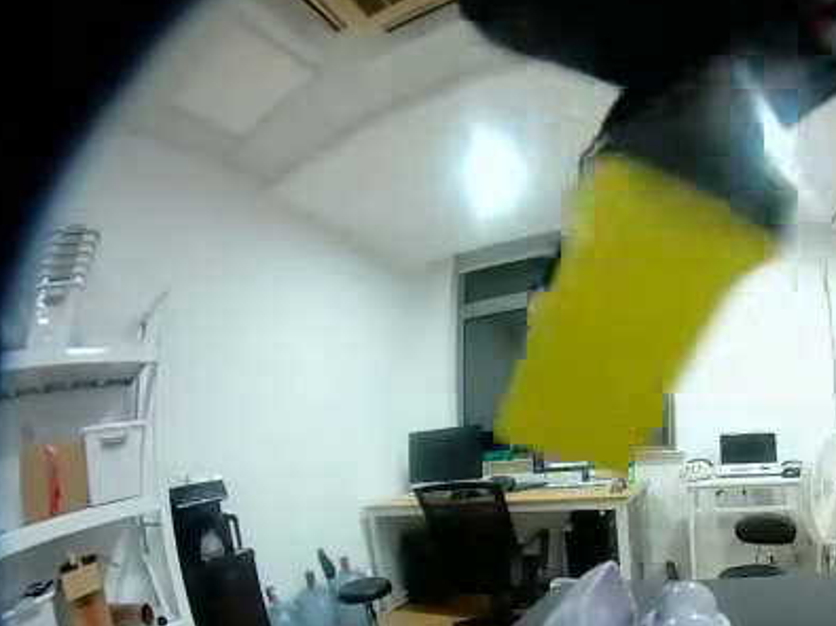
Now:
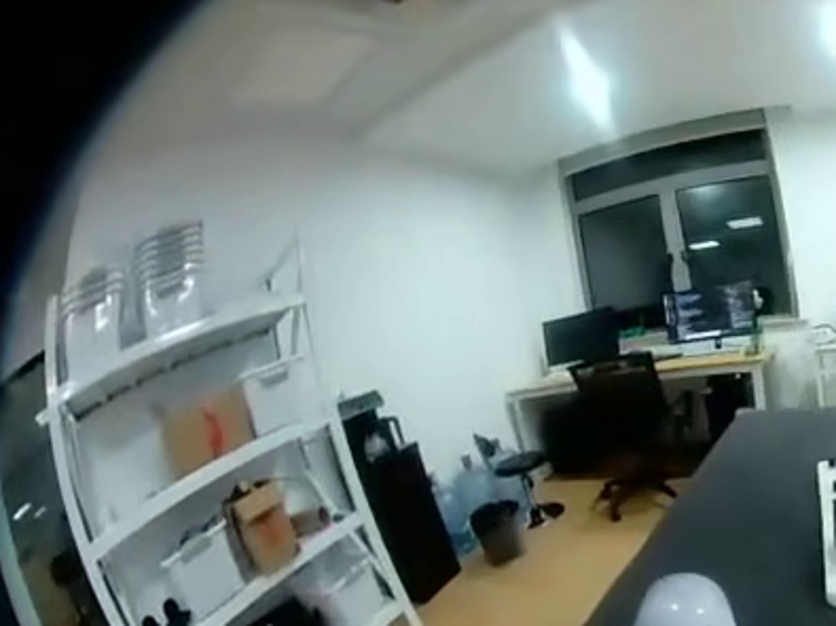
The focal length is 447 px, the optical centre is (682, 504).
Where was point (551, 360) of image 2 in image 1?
[413, 476]
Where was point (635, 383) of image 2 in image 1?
[487, 515]
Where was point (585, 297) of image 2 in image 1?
[457, 409]
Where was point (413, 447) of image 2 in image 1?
[249, 554]
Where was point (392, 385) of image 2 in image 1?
[240, 478]
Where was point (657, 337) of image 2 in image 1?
[523, 463]
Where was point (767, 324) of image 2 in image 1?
[639, 456]
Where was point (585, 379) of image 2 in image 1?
[440, 504]
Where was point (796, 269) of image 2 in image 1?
[677, 398]
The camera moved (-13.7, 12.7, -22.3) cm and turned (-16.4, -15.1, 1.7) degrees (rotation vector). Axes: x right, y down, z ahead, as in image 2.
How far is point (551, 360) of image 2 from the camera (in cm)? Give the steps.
In image 1: (413, 476)
Lens distortion: too large to triangulate
Depth ≈ 291.5 cm
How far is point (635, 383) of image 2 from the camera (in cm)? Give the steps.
In image 1: (487, 515)
Lens distortion: too large to triangulate
Depth ≈ 206.0 cm
